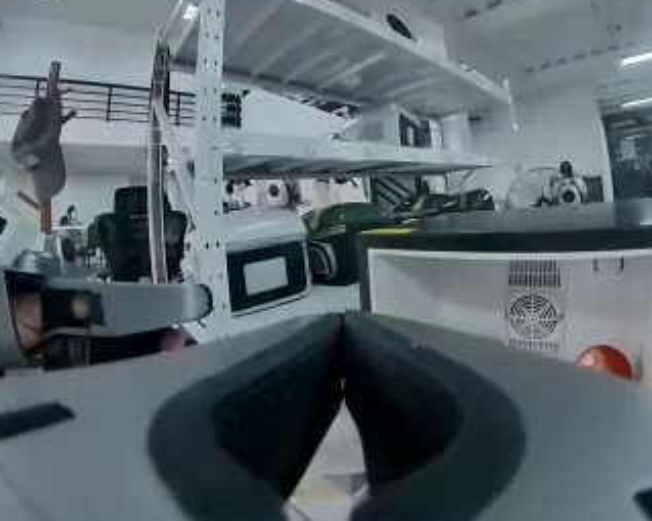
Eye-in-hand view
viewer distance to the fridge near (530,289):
478 mm
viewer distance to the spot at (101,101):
4400 mm
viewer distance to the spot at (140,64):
4541 mm
